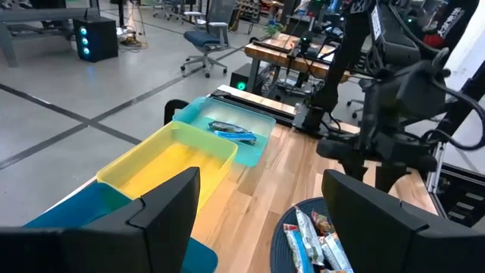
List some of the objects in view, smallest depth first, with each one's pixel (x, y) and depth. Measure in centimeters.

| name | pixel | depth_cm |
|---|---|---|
| blue plastic bin | [97, 200] | 42.4 |
| dark round basket | [281, 258] | 43.4 |
| yellow plastic bin | [177, 146] | 64.6 |
| teal plastic bin | [204, 111] | 80.5 |
| black computer tower | [239, 78] | 238.8 |
| black computer tower | [96, 38] | 308.3 |
| office chair | [214, 39] | 334.3 |

